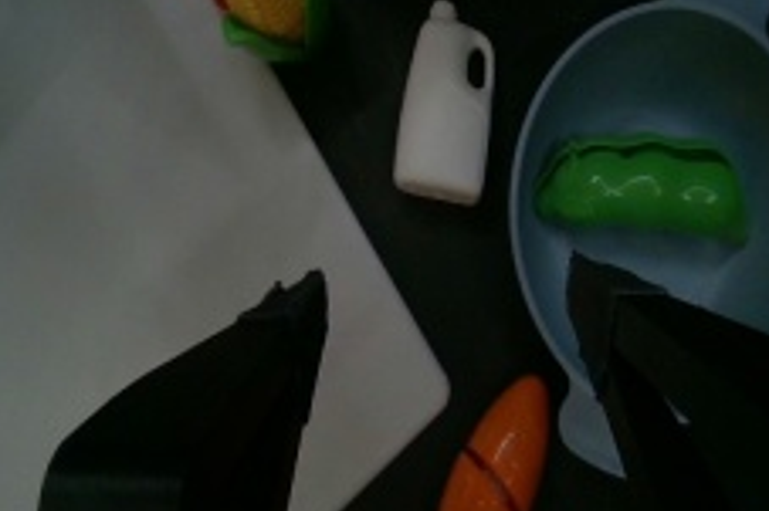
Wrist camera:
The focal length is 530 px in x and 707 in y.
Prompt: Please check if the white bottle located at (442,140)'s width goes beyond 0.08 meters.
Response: Nope

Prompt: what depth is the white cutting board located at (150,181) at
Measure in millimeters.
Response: 285 millimeters

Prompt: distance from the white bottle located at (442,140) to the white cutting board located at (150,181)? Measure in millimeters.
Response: 161 millimeters

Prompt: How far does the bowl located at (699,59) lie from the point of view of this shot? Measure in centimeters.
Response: 23.4 centimeters

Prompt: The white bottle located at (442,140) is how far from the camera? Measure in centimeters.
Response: 24.4 centimeters

